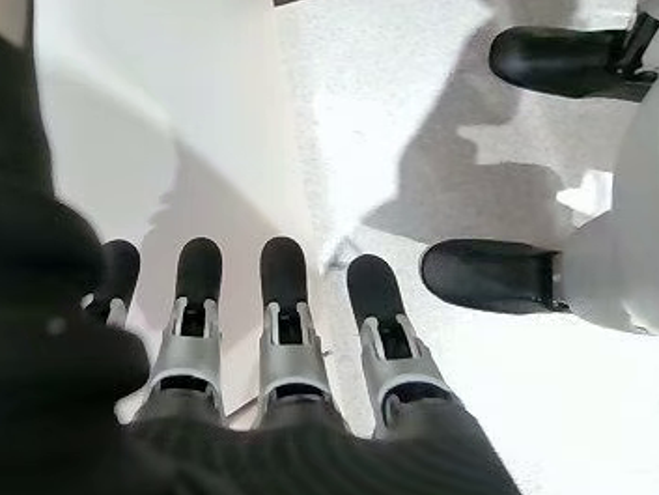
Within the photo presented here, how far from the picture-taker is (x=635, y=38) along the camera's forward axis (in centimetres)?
57.1

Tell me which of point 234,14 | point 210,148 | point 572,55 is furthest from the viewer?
point 572,55

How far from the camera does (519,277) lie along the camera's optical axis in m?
0.625

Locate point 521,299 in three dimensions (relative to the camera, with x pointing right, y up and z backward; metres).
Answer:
(0.177, -0.043, -0.630)

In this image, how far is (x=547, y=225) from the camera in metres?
0.665

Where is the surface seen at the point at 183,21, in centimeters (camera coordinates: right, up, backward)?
(-7.9, 12.4, -30.1)

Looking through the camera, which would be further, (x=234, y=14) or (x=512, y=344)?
(x=512, y=344)

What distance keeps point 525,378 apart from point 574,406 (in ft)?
0.150

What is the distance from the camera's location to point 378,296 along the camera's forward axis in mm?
137

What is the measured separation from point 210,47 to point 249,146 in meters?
0.077

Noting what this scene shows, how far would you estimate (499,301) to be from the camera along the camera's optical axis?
2.100ft

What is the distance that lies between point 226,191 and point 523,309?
399 millimetres

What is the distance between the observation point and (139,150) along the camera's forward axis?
22.4 cm

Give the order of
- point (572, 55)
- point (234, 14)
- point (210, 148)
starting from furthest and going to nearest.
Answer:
point (572, 55) > point (234, 14) > point (210, 148)

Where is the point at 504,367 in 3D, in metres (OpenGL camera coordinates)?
(0.163, -0.109, -0.654)

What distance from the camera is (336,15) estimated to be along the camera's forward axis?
689 mm

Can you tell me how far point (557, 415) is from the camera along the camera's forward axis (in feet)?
2.139

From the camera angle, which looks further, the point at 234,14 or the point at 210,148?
the point at 234,14

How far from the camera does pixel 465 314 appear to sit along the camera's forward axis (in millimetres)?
661

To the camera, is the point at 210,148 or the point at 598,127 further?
the point at 598,127

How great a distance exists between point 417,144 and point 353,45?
139 mm

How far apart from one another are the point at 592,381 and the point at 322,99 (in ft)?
1.251

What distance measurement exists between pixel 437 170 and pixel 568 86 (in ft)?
0.502
